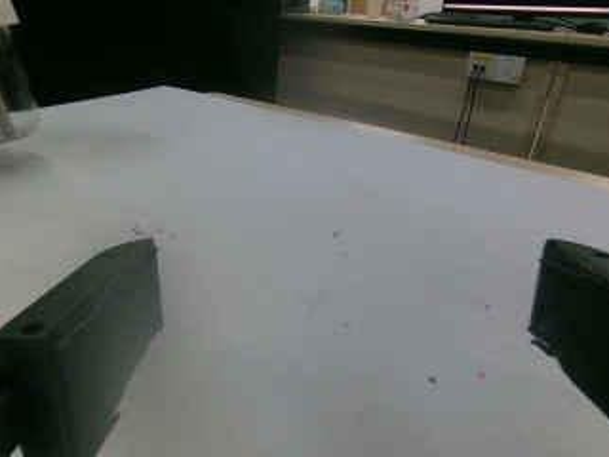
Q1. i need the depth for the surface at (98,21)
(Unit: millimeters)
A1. 852 millimeters

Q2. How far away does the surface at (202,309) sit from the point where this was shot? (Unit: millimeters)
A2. 211 millimeters

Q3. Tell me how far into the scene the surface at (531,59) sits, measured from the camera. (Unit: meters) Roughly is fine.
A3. 1.29 meters

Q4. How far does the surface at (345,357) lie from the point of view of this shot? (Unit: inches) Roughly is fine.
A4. 7 inches

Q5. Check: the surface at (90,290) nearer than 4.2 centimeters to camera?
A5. No

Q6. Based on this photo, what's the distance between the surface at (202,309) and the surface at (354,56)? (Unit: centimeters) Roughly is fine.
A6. 155 centimeters

